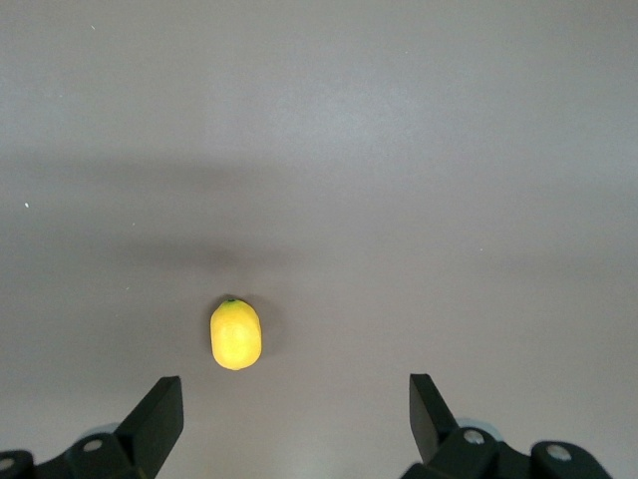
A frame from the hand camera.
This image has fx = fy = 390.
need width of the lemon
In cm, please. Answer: 6.0 cm
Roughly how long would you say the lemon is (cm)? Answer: 8.6 cm
